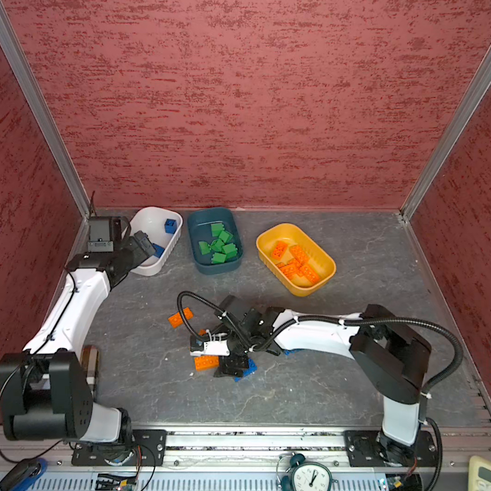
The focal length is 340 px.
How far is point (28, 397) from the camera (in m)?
0.453
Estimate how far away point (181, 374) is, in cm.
87.0
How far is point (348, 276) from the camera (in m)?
1.065
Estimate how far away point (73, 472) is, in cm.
74.5
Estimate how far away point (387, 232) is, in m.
1.184
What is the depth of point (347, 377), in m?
0.865
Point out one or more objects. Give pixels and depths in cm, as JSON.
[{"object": "orange lego", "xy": [302, 257], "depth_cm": 108.0}, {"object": "orange lego", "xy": [291, 272], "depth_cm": 104.5}, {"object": "dark teal plastic bin", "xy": [217, 247], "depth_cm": 110.4}, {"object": "blue utility knife", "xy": [19, 478], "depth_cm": 68.2}]
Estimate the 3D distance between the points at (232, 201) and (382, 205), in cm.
56.3
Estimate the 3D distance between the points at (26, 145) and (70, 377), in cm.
75.4
